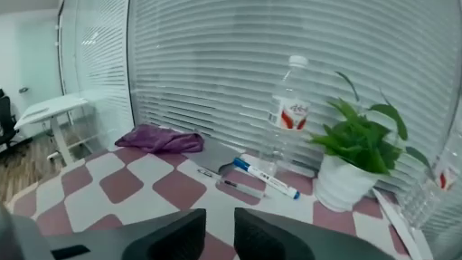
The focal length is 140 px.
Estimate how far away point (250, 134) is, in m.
0.373
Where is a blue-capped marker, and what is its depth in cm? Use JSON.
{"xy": [288, 190], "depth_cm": 22.0}
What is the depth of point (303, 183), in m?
0.254
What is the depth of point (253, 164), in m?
0.306
